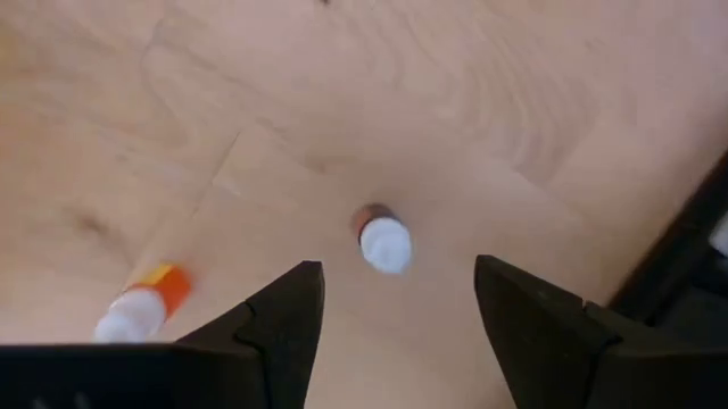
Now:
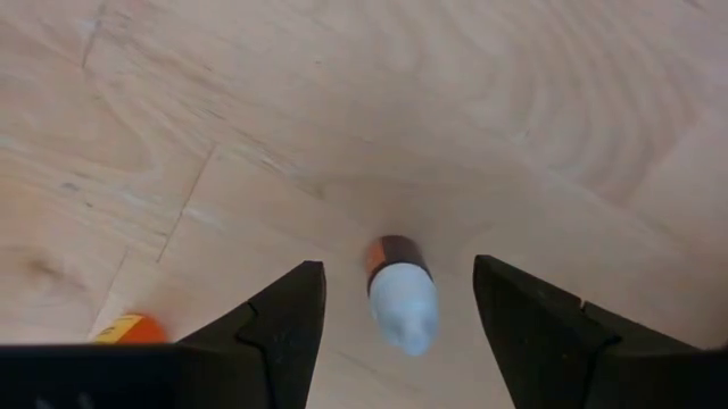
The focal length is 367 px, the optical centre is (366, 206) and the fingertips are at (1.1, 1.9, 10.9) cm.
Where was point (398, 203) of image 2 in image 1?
[380, 178]
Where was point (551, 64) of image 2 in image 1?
[491, 80]
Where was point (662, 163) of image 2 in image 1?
[569, 155]
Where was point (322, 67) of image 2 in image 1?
[324, 73]
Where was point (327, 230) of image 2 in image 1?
[325, 198]
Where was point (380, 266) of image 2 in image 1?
[367, 222]
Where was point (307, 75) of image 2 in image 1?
[313, 79]
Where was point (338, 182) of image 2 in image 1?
[335, 161]
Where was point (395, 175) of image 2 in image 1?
[378, 156]
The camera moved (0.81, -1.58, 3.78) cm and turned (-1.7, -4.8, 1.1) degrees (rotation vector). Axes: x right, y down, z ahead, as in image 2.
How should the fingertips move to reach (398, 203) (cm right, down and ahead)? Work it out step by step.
Match in image 1: (380, 178)
Lens distortion: small
Corrected for the turn = (380, 178) rotated by (1.7, 4.8, -1.1) degrees = (410, 166)
Parallax in y = 166 - 203 = -37 px
Pixels from centre = 166 - 206 = -40 px
Depth = (focal length * move down - pixels from centre * move ahead) / parallax = (367 * (-1.58) - (-40) * 3.78) / (-37) = (-579.86 - (-151.2)) / (-37) = -428.66 / (-37) = 11.6 cm
Right of the camera = (x - centre x) * depth / focal length = (398 - 366) * 11.6 / 367 = 1.0 cm
Down from the camera = (y - centre y) * depth / focal length = (203 - 206) * 11.6 / 367 = -0.1 cm
Offset = (right, down, depth) - fingertips = (1.0, -0.1, 11.6) - (1.1, 1.9, 10.9) = (-0.1, -2.0, 0.7) cm
Between the fingers? maybe
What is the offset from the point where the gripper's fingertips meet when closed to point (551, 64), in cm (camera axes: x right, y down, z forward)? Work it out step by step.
Match in image 1: (491, 80)
Lens distortion: small
Corrected for the turn = (491, 80) rotated by (1.7, 4.8, -1.1) degrees = (525, 60)
Parallax in x = 525 - 551 = -26 px
Pixels from centre = 525 - 366 = 159 px
Depth = (focal length * move right - pixels from centre * move ahead) / parallax = (367 * 0.81 - 159 * 3.78) / (-26) = (297.27 - 601.02) / (-26) = -303.75 / (-26) = 11.7 cm
Right of the camera = (x - centre x) * depth / focal length = (551 - 366) * 11.7 / 367 = 5.9 cm
Down from the camera = (y - centre y) * depth / focal length = (64 - 206) * 11.7 / 367 = -4.5 cm
Offset = (right, down, depth) - fingertips = (5.9, -4.5, 11.7) - (1.1, 1.9, 10.9) = (4.8, -6.4, 0.8) cm
Between the fingers? no
